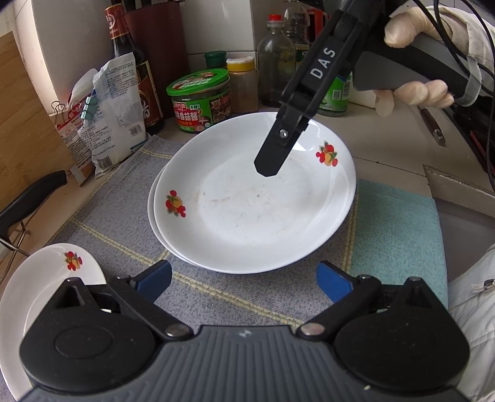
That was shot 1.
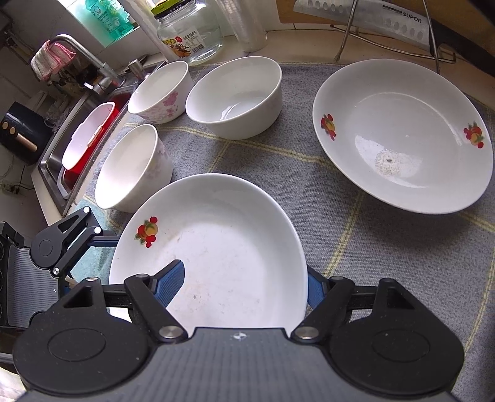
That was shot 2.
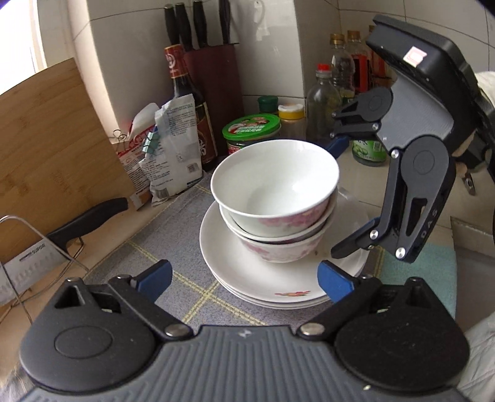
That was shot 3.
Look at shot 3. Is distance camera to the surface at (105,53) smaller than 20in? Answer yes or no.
Yes.
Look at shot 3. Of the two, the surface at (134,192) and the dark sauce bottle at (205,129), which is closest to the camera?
The surface at (134,192).
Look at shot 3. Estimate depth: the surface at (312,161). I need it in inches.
8.4in.
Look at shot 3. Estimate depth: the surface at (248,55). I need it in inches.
16.0in.
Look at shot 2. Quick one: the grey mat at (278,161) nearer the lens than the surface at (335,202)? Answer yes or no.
No.
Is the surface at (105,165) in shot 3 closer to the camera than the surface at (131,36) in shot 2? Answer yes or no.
Yes.
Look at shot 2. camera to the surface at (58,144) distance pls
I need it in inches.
28.0in.
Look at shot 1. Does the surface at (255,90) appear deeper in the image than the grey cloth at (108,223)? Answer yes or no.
Yes.
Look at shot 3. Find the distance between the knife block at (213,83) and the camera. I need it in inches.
15.4in.
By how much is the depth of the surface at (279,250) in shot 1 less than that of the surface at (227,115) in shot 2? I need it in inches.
4.3in.
